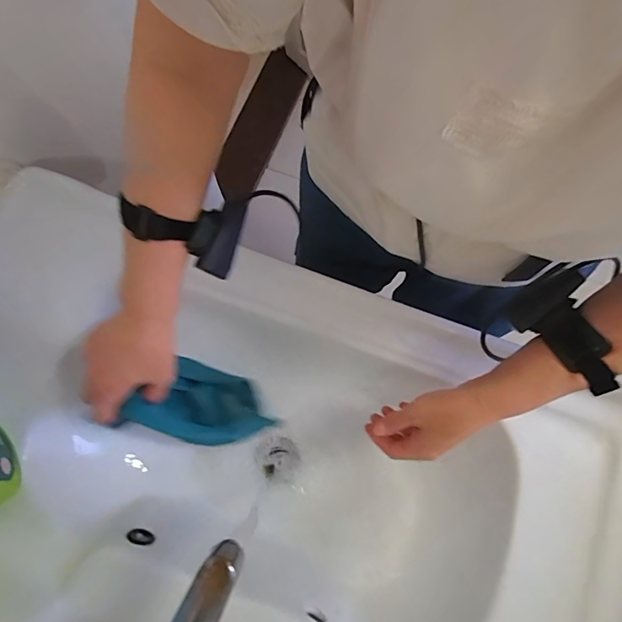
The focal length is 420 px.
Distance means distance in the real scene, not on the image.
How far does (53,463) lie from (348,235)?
1.480ft

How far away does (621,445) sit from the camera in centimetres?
45.0

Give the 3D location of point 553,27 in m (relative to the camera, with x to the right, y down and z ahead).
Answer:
(0.092, -0.108, 0.160)

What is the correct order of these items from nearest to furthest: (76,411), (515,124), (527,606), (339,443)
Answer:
(515,124), (527,606), (76,411), (339,443)

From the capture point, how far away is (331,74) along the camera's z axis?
1.145ft

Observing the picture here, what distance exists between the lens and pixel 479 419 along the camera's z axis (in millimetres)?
384

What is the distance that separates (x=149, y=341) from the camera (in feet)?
1.281

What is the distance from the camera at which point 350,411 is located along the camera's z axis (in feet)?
1.834

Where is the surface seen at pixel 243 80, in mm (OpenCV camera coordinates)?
(-52, -178, 325)

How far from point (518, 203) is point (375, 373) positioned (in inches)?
13.02

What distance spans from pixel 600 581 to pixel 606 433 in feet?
0.481

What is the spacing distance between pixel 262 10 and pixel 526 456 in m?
0.504

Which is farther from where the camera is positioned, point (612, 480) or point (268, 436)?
point (268, 436)

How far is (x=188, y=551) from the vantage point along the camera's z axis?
18.92 inches

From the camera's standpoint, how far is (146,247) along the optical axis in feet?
1.164

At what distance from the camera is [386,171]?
0.865 feet

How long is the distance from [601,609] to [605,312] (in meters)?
0.305

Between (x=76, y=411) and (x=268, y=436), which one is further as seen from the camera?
(x=268, y=436)

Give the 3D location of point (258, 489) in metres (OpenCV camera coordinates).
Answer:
(-0.069, 0.238, 0.560)

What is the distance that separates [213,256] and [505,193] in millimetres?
241

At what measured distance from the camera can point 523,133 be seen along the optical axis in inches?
7.88

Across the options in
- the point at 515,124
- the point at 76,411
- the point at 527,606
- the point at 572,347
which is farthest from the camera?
the point at 76,411

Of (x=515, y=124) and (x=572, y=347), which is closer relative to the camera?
(x=515, y=124)
